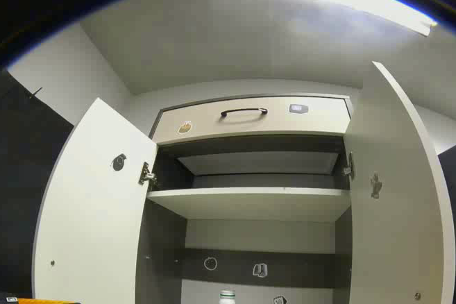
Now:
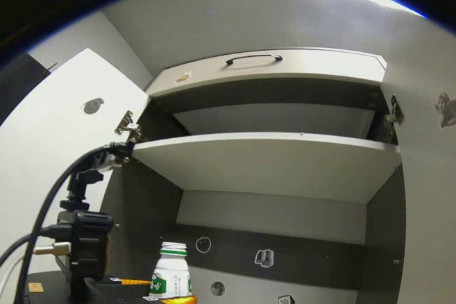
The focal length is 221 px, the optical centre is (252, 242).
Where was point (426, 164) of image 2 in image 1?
[363, 215]
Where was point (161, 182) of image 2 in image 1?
[172, 216]
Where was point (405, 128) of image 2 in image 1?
[354, 184]
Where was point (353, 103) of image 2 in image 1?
[322, 149]
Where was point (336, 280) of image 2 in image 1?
[315, 282]
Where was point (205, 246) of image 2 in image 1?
[212, 264]
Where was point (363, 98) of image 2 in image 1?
[330, 146]
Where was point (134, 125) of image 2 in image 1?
[151, 174]
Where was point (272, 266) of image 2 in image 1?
[266, 275]
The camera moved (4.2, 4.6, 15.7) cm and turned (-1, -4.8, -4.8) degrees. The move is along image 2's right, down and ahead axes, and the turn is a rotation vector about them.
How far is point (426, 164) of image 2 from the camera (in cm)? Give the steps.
Match in image 1: (363, 215)
Lens distortion: too large to triangulate
Depth by eye ≈ 15.4 cm
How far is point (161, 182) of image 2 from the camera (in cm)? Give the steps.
Match in image 1: (172, 216)
Lens distortion: too large to triangulate
Depth by eye ≈ 48.2 cm
